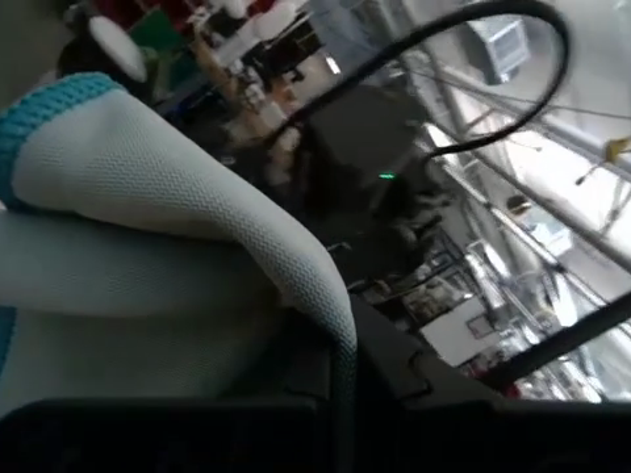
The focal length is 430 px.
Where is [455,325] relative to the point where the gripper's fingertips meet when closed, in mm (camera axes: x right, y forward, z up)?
(1432, 4328, -897)

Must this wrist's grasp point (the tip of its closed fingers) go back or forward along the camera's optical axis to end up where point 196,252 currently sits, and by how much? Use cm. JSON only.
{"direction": "back", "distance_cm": 2.1}

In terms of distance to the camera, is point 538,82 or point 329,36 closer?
point 538,82

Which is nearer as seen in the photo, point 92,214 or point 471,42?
point 92,214

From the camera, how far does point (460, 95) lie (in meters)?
4.317

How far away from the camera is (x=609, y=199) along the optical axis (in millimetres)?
3172

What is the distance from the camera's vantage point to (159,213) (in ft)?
0.262

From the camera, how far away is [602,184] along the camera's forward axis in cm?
317.7

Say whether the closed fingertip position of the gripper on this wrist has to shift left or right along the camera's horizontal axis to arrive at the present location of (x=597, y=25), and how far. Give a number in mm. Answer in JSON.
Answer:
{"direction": "right", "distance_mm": 1607}

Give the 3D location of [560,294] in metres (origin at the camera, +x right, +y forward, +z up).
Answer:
(2.271, 4.020, -0.545)

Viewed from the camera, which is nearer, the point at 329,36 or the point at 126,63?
the point at 126,63

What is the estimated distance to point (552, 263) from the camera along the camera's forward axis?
12.814 feet

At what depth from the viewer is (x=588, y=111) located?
2.965 metres

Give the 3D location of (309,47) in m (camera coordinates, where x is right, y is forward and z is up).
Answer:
(-0.056, 3.639, 1.611)

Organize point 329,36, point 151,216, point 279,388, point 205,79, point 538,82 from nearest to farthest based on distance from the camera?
1. point 279,388
2. point 151,216
3. point 205,79
4. point 538,82
5. point 329,36

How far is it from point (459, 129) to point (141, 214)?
4717 mm

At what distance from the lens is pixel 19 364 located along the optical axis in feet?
0.304

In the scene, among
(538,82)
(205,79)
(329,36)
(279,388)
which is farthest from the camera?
(329,36)

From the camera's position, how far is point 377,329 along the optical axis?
0.268 feet

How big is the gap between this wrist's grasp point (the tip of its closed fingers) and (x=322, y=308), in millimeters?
29

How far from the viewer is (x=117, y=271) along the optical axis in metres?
0.084

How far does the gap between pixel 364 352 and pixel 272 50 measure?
332.5 cm

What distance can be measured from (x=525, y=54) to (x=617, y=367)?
2.861 meters

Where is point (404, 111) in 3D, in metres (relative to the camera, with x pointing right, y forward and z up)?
(0.054, 0.263, 0.077)

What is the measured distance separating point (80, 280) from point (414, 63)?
16.269ft

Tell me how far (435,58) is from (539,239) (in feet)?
6.788
